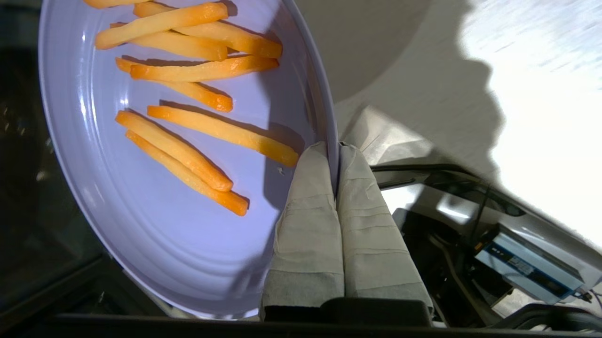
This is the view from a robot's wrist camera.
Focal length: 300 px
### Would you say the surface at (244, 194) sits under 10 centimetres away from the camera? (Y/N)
N

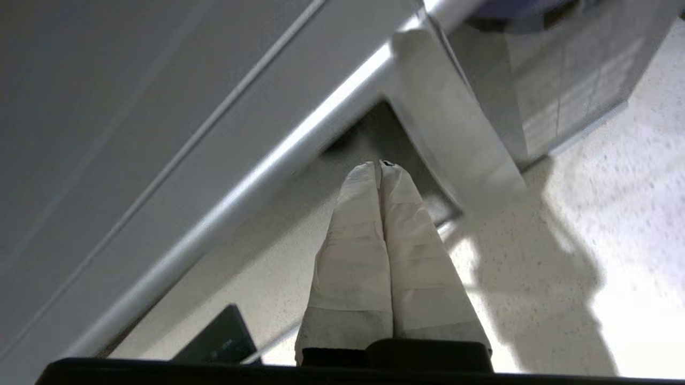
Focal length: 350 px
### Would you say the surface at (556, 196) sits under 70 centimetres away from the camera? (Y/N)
Y

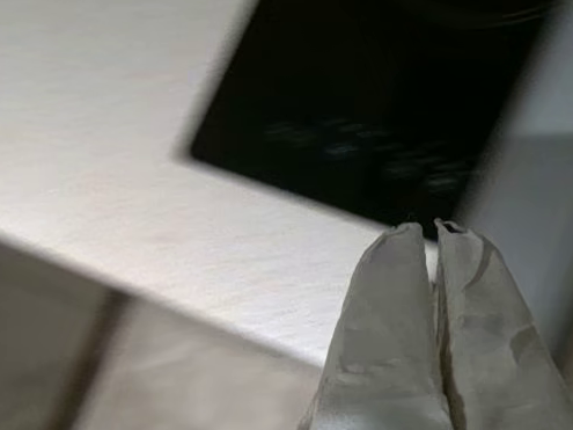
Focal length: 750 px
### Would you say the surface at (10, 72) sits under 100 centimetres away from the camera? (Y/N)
Y

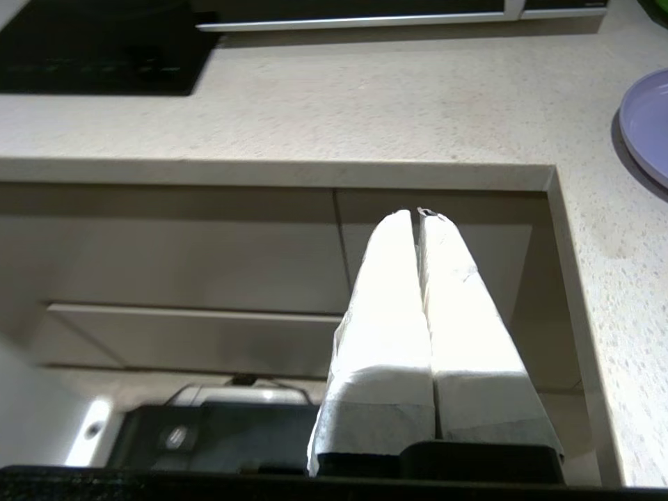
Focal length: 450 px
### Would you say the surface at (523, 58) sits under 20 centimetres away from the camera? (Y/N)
N

